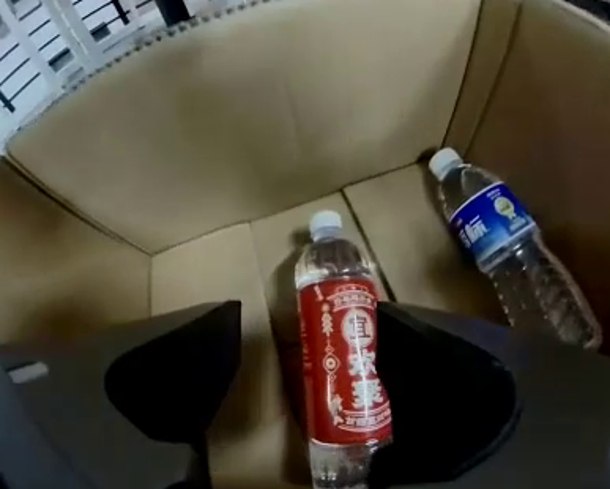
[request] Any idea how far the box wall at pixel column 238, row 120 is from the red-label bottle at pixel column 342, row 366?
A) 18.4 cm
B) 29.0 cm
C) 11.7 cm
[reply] A
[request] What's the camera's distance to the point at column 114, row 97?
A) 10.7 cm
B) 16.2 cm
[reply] A
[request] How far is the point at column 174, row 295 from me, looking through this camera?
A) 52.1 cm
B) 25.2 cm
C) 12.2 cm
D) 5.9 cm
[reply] B
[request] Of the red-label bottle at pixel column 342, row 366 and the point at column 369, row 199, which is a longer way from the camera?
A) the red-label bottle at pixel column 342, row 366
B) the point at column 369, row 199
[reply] B
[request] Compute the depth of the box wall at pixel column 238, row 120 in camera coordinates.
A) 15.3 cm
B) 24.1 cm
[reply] A
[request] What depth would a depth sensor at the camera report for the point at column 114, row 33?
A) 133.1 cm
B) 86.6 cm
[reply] A
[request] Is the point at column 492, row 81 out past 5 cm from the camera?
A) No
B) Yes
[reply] B
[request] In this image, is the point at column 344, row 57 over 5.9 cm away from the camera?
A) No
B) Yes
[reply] B
